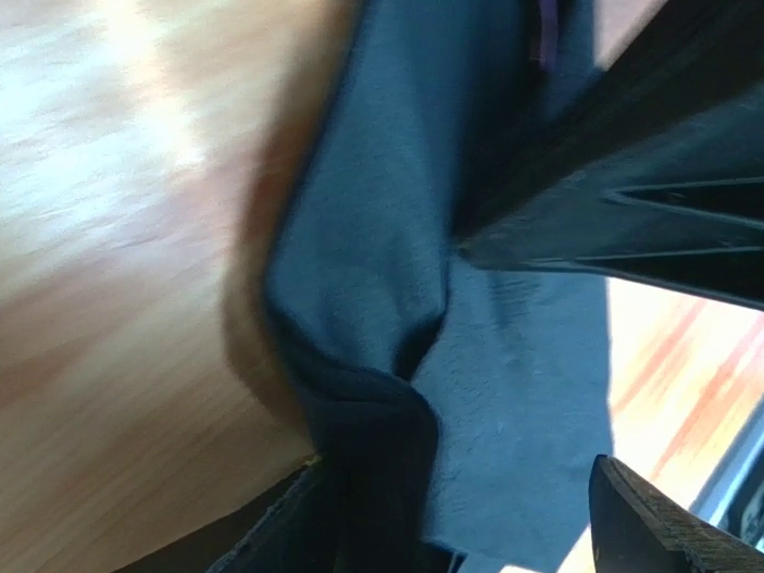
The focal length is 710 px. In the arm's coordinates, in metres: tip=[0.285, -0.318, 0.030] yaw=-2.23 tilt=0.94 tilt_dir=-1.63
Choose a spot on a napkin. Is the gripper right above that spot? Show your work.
Napkin: pixel (380, 411)
Where the gripper would land: (426, 458)
Error right in the image: about -0.008 m
Error up in the image: about 0.012 m
Image right, in the arm's axes = (cos(yaw), sin(yaw)) = (cos(-2.23), sin(-2.23)) = (-0.612, -0.790)
Image up, in the arm's axes = (-sin(yaw), cos(yaw)) = (0.790, -0.612)
Move = error right * image right + error up * image up = -0.008 * (-0.612, -0.790) + 0.012 * (0.790, -0.612) = (0.014, -0.001) m
Target = tip + move = (0.285, -0.318) + (0.014, -0.001) = (0.299, -0.319) m
Length of the move = sqrt(0.014^2 + (-0.001)^2) = 0.014 m
Lined up (within 0.02 m)? 0.014 < 0.02, so yes
